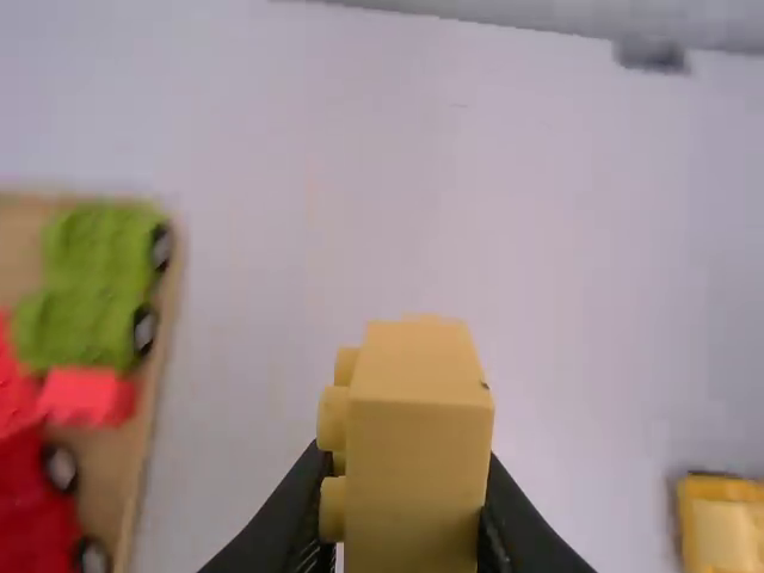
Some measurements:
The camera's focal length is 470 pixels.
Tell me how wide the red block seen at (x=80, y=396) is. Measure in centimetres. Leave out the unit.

3

